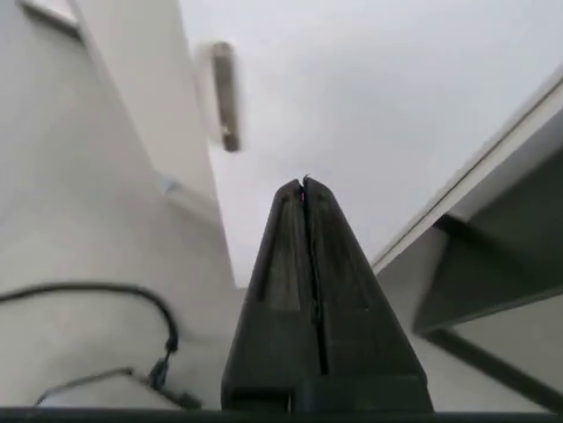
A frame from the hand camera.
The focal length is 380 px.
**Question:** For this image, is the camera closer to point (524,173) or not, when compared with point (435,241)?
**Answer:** Yes.

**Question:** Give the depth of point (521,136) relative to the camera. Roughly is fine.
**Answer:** About 39 centimeters.

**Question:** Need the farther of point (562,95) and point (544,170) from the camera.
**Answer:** Point (544,170).

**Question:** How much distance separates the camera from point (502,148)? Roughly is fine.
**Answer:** About 41 centimeters.

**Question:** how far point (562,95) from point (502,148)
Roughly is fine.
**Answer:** About 8 centimeters.

